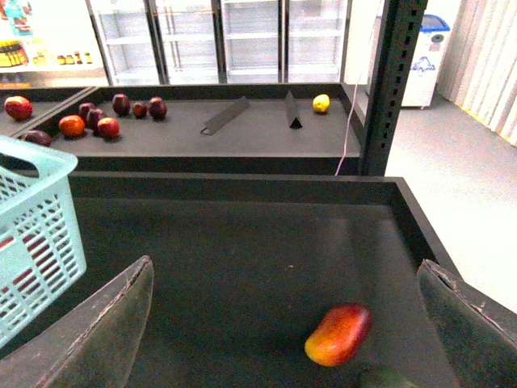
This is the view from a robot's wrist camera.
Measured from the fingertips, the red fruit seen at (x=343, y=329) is 41.8 centimeters away.
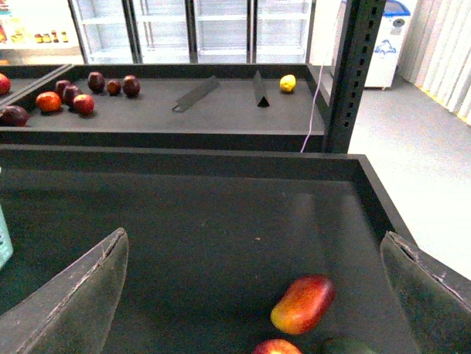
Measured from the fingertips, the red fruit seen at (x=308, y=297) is 42.0 centimeters away.
